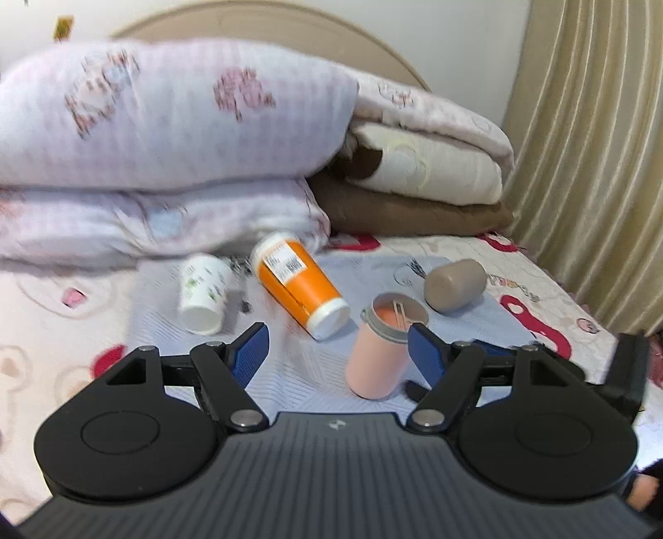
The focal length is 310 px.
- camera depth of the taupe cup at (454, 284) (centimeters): 45.0
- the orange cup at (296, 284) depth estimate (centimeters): 37.3
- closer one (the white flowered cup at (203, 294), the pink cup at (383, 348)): pink cup
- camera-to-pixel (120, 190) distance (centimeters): 37.0
